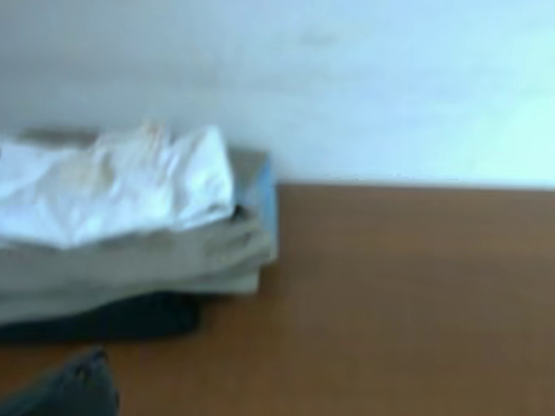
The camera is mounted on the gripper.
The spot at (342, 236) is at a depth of 54 centimeters.
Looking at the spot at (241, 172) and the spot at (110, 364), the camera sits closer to the spot at (110, 364).
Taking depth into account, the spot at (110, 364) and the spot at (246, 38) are 35 centimeters apart.
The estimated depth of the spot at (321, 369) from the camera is 39 centimeters.
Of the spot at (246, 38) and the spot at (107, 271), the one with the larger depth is the spot at (246, 38).
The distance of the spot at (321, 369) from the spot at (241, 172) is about 25 centimeters.
